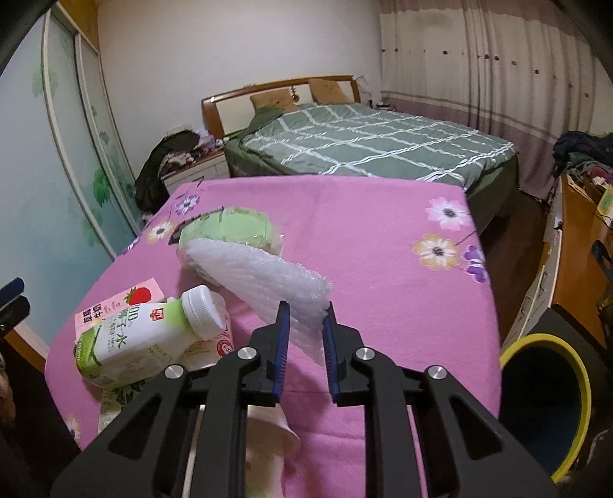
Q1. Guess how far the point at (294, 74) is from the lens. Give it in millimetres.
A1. 2159 millimetres

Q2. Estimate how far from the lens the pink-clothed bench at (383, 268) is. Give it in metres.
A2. 0.266 metres

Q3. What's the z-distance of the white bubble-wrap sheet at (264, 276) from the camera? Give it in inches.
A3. 5.1 inches

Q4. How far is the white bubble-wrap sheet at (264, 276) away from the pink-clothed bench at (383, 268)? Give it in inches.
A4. 7.0 inches

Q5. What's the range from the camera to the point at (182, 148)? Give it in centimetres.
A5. 171.5 centimetres

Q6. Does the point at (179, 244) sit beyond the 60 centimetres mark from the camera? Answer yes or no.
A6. no

